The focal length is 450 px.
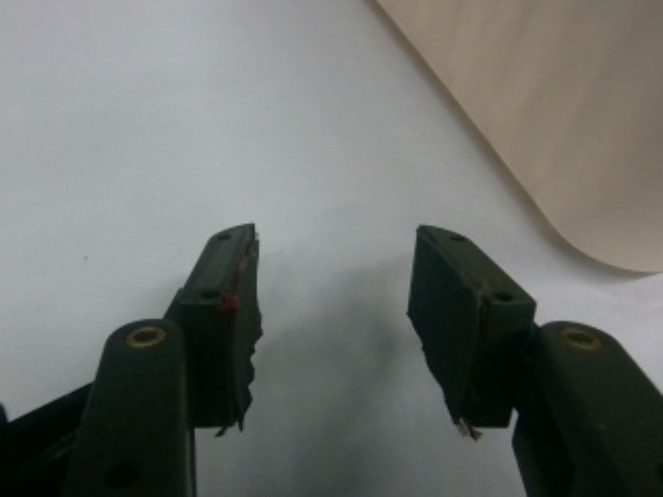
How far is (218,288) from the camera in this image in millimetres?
76

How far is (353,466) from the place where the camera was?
4.42 inches

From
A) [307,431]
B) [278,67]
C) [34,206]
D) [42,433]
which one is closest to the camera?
[42,433]

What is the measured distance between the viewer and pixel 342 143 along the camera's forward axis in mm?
172

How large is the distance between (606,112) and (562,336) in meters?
0.079

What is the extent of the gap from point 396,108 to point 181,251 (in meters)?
0.106

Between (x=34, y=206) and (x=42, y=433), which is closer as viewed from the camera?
(x=42, y=433)

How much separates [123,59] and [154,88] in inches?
0.97

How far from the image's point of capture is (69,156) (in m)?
0.151

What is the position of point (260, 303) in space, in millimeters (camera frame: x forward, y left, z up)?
(134, 22, -16)

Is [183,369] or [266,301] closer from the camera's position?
[183,369]

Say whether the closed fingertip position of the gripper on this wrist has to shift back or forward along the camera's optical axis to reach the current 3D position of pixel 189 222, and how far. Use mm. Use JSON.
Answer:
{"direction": "forward", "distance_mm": 30}

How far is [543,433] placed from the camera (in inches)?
2.65

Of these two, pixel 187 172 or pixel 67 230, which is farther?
pixel 187 172

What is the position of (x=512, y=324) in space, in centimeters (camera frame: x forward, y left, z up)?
(7.5, -2.9, -1.2)

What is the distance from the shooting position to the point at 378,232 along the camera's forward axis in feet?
0.498

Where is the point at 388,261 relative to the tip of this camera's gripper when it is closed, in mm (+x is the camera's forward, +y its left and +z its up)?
(34, -17, -2)

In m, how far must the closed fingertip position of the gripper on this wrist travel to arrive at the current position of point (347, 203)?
0.049

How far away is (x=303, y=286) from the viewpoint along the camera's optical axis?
0.138m

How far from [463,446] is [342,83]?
0.471ft

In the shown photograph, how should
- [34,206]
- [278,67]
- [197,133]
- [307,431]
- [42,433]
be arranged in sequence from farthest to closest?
[278,67] > [197,133] > [34,206] > [307,431] > [42,433]

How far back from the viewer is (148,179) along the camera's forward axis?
148 mm

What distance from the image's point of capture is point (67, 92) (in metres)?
0.169

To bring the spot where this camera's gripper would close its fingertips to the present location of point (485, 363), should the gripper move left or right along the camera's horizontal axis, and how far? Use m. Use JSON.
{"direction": "right", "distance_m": 0.025}

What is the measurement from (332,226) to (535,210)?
0.239ft

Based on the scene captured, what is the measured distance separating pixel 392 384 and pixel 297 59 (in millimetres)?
144

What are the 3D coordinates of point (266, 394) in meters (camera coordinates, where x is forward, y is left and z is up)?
(0.120, 0.018, -0.039)
